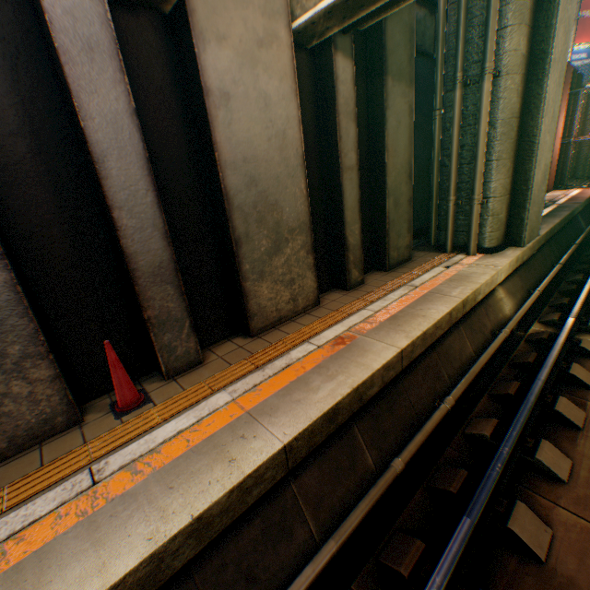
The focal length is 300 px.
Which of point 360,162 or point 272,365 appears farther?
point 360,162

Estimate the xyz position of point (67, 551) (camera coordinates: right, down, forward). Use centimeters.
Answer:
(-157, 177, 204)

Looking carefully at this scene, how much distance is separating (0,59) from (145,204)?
1.59 m

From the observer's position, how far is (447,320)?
475cm

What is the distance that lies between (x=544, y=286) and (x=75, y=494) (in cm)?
974

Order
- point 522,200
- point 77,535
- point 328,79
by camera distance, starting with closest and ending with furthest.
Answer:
point 77,535 → point 328,79 → point 522,200

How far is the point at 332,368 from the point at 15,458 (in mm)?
3357

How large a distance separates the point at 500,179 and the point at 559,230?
5829mm

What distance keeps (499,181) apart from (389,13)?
4127 millimetres

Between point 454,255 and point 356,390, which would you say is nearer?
point 356,390

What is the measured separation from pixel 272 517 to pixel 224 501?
63 cm

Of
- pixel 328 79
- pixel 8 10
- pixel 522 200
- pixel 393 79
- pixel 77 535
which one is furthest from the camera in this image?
pixel 522 200

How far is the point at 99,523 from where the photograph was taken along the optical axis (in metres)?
2.20

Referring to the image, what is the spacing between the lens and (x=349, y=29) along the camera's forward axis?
456cm

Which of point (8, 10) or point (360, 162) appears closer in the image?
point (8, 10)

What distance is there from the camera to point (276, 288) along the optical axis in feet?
15.6

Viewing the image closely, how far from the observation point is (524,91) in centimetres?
643

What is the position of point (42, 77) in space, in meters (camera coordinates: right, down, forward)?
(-2.41, -2.08, 2.82)

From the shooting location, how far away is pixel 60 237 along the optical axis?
123 inches

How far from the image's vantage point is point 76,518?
7.39 feet

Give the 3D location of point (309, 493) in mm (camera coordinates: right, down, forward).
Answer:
(141, 1966, 2920)

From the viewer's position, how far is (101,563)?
1944 mm

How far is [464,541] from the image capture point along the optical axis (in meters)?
2.53
